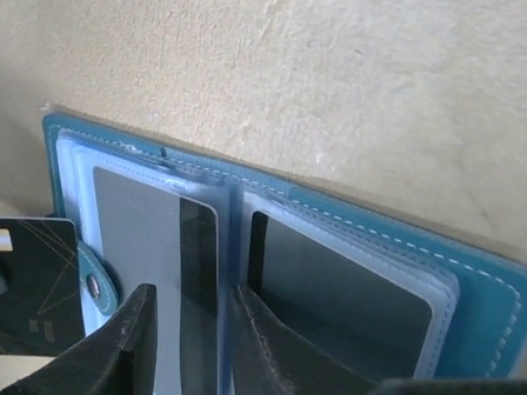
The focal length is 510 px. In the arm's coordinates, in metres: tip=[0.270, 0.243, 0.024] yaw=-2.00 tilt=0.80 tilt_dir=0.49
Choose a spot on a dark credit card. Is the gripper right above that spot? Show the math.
Dark credit card: at (27, 322)
Where the gripper would land: (203, 285)
Gap right in the picture ≈ -0.084 m
Gap up in the picture ≈ -0.044 m
Picture right, in the arm's axes = (cos(yaw), sin(yaw)) = (cos(-2.00), sin(-2.00)) = (-0.416, -0.909)
Picture up, in the arm's axes = (-sin(yaw), cos(yaw)) = (0.909, -0.416)
Move = gap right × picture right + gap up × picture up = -0.084 × (-0.416, -0.909) + (-0.044) × (0.909, -0.416) = (-0.005, 0.095) m
Goal = tip + move = (0.270, 0.243) + (-0.005, 0.095) = (0.265, 0.338) m
Length of the move = √((-0.005)² + 0.095²) = 0.095 m
Lined up (within 0.02 m)? 0.095 ≥ 0.02, so no
